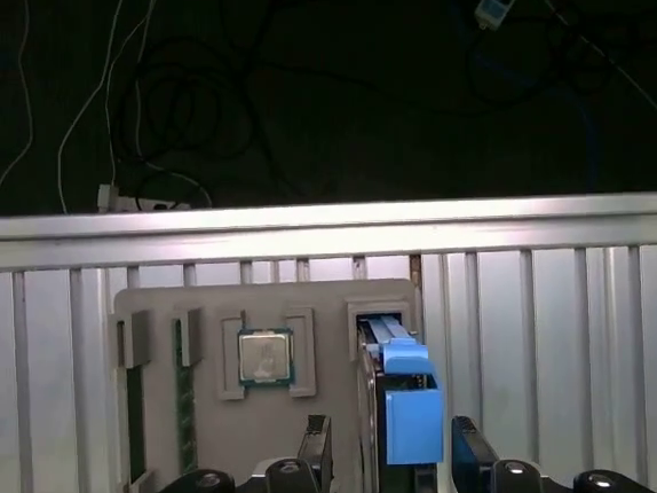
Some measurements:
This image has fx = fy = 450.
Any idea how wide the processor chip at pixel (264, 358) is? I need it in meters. 0.035
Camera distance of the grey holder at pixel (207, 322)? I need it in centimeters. 30.6
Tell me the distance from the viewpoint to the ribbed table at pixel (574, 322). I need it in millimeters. 325
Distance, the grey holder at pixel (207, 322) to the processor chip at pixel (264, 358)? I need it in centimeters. 4.7
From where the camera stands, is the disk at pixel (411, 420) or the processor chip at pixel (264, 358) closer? disk
